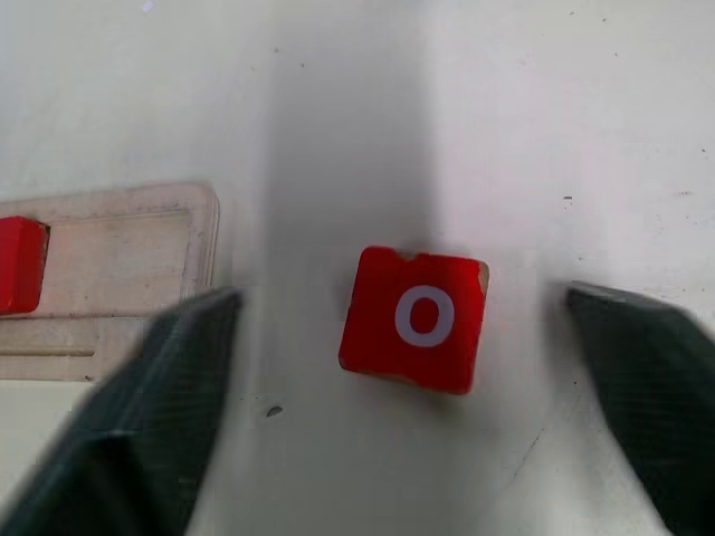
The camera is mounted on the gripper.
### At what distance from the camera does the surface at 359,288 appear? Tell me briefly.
Maybe 3.9 inches.

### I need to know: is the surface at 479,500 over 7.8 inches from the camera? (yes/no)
No

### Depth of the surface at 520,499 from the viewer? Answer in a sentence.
That's 3.7 inches.

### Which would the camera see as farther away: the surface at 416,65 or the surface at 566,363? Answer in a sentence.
The surface at 416,65 lies farther out.

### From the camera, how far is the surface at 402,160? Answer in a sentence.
That's 4.8 inches.

